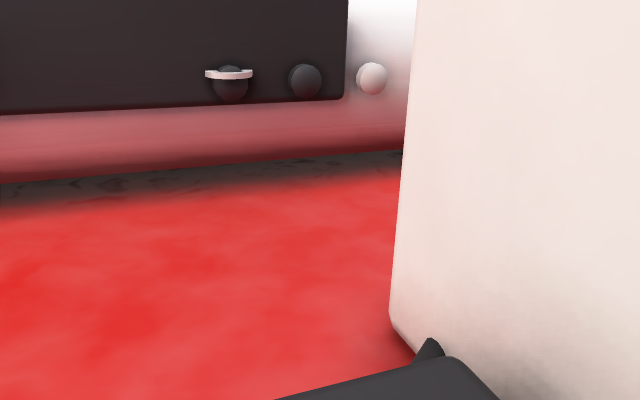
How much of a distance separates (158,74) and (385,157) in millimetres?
259

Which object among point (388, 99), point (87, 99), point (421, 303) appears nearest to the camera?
point (421, 303)

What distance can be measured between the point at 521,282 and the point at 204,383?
14.0cm

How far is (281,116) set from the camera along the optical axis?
1.450ft

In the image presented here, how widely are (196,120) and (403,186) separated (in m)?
0.235

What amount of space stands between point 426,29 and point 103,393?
0.653 ft

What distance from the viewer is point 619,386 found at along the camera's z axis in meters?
0.139

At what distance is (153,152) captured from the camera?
42.7cm

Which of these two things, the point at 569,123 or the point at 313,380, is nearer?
the point at 569,123

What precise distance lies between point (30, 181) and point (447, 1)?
40.2 centimetres

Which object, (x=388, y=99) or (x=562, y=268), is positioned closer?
(x=562, y=268)

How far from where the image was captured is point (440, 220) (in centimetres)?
20.8

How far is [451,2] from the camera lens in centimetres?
18.7

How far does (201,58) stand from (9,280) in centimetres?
19.6

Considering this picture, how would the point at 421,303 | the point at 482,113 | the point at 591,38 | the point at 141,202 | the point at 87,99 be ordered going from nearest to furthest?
the point at 591,38 < the point at 482,113 < the point at 421,303 < the point at 87,99 < the point at 141,202

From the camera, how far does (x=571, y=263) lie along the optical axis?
14.9cm

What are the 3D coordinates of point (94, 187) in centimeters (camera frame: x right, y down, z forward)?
(-19.2, -1.1, 44.5)

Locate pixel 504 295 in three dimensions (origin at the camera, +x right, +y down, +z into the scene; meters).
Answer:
(0.063, 0.032, 0.178)

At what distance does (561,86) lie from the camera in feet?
0.478

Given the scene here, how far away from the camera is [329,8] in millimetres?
409

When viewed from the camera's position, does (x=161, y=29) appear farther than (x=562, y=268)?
Yes

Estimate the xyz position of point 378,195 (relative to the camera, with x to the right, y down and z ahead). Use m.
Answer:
(0.050, -0.004, 0.448)

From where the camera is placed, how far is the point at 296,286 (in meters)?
0.305
